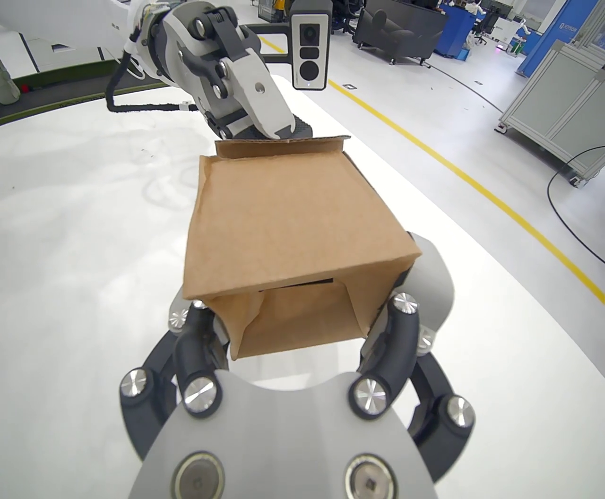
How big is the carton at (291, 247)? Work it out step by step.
Physical size ≈ 9.6 cm
Endpoints: (186, 251), (417, 243)
Size in pixels = √((417 - 186)² + (251 - 243)²) = 231 px
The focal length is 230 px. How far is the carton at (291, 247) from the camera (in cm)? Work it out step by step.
Depth = focal length × physical size / size in pixels = 230 × 9.6 / 231 = 9.6 cm
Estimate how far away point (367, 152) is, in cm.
39.4
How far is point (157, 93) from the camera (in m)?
0.443
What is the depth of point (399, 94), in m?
2.332
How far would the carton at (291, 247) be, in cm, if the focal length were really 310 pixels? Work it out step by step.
Depth = focal length × physical size / size in pixels = 310 × 9.6 / 231 = 12.9 cm
